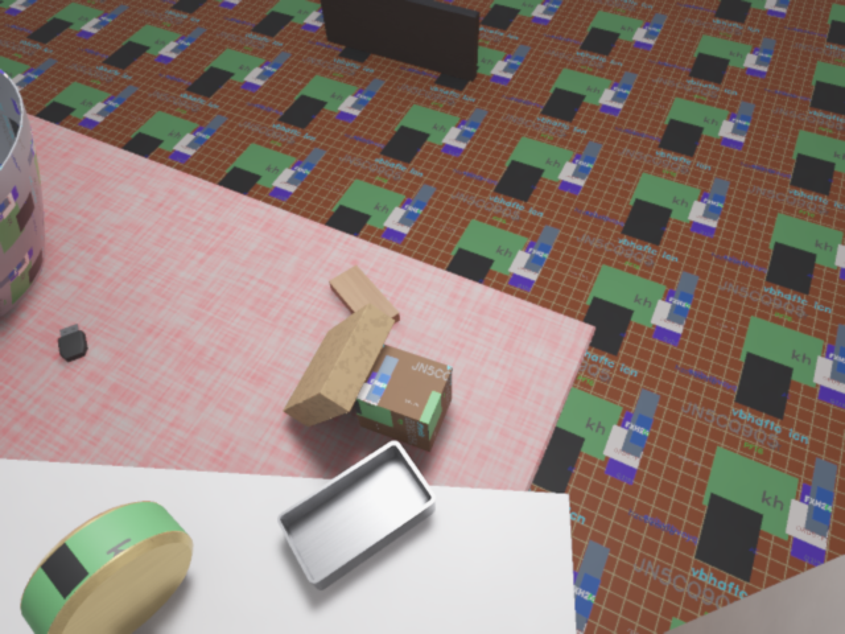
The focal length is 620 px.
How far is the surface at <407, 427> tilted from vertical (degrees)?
Approx. 0 deg
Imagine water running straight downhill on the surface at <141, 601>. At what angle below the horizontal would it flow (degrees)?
Approx. 90 deg
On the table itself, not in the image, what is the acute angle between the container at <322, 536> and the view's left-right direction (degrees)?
Approx. 34 deg
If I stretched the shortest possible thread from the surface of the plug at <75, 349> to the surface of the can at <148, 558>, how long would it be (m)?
Approx. 0.17 m
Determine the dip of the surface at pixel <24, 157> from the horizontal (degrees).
Approx. 74 deg
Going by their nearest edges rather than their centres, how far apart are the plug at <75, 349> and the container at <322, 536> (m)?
Approx. 0.22 m
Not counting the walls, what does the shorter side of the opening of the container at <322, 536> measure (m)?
Approx. 0.04 m
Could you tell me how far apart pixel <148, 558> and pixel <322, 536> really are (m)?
Approx. 0.11 m
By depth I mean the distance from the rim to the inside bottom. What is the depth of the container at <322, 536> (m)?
Approx. 0.02 m
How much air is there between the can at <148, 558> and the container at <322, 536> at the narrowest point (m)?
Approx. 0.05 m
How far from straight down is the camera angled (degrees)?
Approx. 33 deg
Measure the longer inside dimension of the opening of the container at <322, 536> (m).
Approx. 0.09 m
